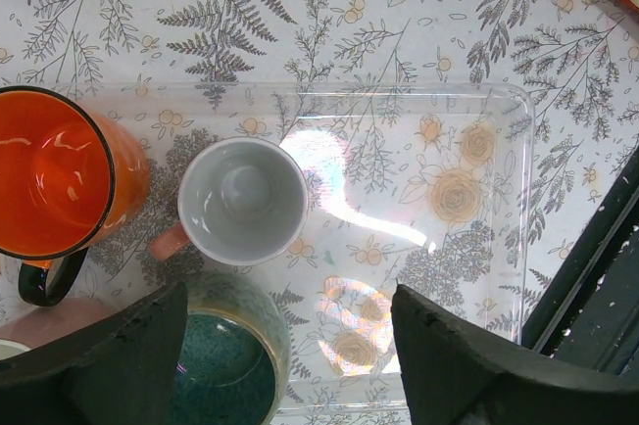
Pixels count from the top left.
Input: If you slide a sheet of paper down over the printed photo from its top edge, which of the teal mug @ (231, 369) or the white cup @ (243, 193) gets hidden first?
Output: The white cup.
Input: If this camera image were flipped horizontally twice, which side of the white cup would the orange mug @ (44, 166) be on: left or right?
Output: Left.
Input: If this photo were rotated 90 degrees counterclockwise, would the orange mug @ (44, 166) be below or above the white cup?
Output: Below.
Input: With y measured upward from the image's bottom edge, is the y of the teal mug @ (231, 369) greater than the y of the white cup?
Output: No.
